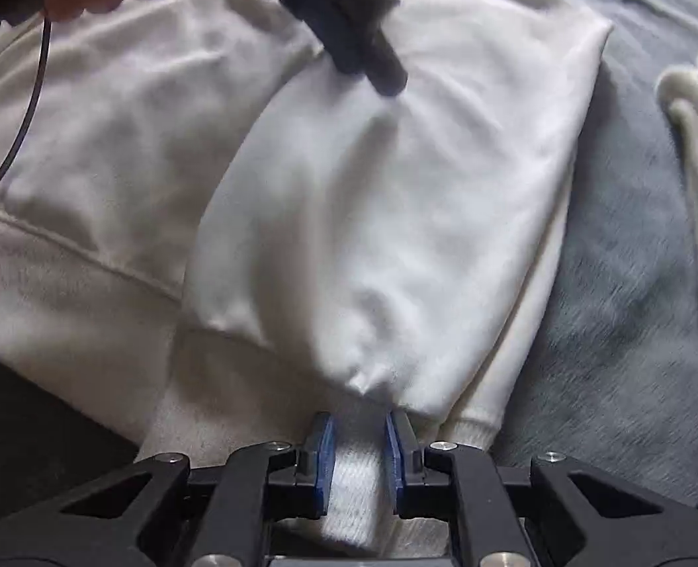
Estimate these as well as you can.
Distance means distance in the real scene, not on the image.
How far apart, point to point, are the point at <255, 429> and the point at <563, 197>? 18.0 cm
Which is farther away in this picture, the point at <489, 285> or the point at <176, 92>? the point at <176, 92>
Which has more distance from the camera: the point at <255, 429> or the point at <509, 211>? the point at <509, 211>
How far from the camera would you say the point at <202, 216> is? 20.3 cm
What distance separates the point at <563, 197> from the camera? 22.9 cm
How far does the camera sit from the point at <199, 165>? 21.4 cm
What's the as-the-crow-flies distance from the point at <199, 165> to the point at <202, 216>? 2.8 cm
